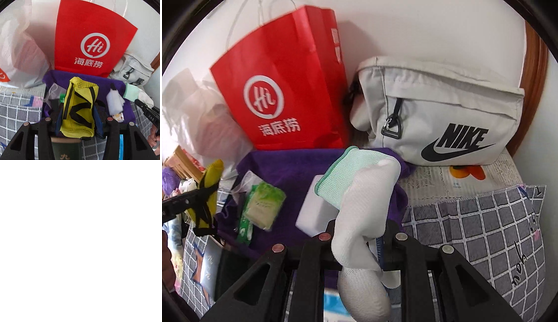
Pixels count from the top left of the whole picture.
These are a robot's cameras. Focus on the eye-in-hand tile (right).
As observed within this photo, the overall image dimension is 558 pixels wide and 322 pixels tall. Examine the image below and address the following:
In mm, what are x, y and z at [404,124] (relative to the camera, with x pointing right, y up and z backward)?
(63, 65, -215)

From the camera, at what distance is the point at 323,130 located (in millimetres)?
245

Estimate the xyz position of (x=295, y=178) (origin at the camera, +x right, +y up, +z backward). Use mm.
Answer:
(-129, -19, -272)

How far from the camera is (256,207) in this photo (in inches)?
7.94

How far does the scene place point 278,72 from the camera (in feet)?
0.527

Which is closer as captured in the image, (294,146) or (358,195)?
(358,195)

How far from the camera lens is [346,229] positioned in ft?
0.242

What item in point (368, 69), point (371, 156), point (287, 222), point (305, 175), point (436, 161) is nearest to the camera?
point (371, 156)

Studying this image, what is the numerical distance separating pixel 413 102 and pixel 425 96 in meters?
0.020

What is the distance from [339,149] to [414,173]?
5.36 inches

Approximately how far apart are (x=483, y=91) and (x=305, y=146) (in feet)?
1.080

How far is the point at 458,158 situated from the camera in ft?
0.743

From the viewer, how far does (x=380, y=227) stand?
0.264 ft

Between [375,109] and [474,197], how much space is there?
22.4 cm

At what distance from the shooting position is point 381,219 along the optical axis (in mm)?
80

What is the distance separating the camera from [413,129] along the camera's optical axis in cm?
21.2

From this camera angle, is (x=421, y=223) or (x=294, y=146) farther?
(x=294, y=146)
